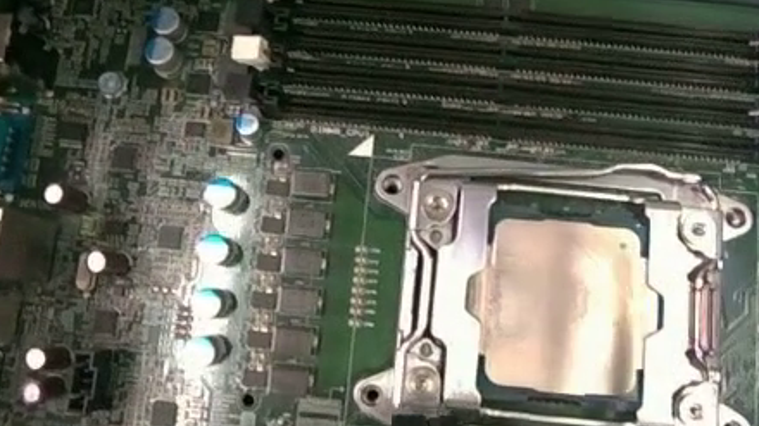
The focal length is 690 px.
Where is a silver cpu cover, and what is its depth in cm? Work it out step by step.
Position in the image: (561, 309)
Endpoints: (402, 287), (720, 313)
Size in the image = sqrt((720 - 402)^2 + (313 - 287)^2) = 319 px
Actual size: about 8.3 cm
Depth = focal length * actual size / size in the image = 690 * 8.3 / 319 = 18.0 cm
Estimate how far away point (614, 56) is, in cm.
19.1
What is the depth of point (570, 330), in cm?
17.3
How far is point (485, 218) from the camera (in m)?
0.179
